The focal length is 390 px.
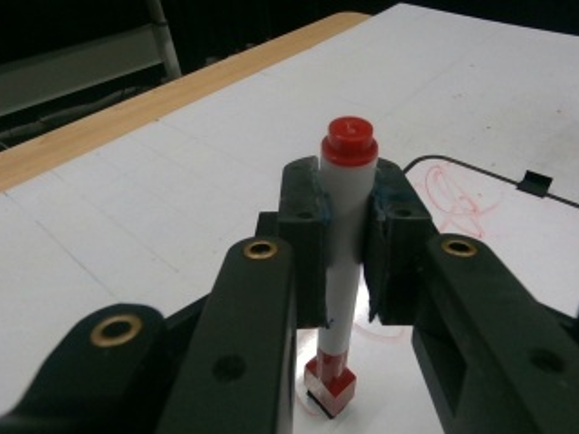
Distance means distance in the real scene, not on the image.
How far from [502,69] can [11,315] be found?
16.92 inches

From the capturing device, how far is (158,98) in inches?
15.80

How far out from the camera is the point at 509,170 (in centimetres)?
25.4

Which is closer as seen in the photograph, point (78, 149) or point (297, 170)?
point (297, 170)

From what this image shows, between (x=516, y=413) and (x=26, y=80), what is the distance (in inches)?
66.68

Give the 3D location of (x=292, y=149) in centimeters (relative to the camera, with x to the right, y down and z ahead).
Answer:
(0.3, -5.0, 29.1)

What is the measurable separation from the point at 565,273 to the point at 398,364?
0.329 feet

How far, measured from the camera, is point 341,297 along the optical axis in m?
0.104

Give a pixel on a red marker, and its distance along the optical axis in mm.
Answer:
(344, 263), 99 mm

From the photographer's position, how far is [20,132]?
146.7cm

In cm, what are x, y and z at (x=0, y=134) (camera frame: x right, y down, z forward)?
(-99.1, -28.4, 141.7)

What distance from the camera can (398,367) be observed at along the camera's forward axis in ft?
0.517

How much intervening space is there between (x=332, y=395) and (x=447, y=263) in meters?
0.078

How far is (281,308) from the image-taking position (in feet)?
0.201

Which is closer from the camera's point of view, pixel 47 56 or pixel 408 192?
pixel 408 192

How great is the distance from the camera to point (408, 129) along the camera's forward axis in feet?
0.989

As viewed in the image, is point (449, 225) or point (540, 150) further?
point (540, 150)

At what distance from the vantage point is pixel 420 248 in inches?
3.15
